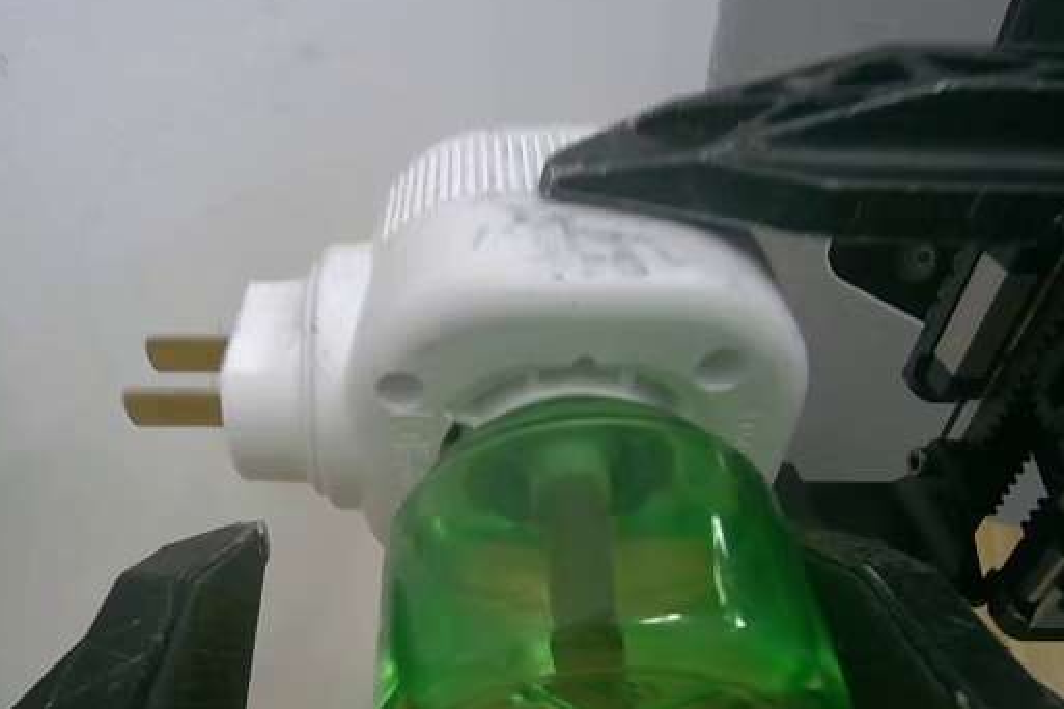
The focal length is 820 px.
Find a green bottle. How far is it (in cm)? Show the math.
Pixel: (612, 678)
Edge pixels: (382, 625), (822, 625)
Apparent size = 822 - 382 = 440 px
Physical size ≈ 4.0 cm
Distance = focal length · physical size / apparent size = 820 · 4.0 / 440 = 7.5 cm
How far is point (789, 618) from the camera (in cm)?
7.1
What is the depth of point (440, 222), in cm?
8.8
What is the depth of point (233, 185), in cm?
21.3
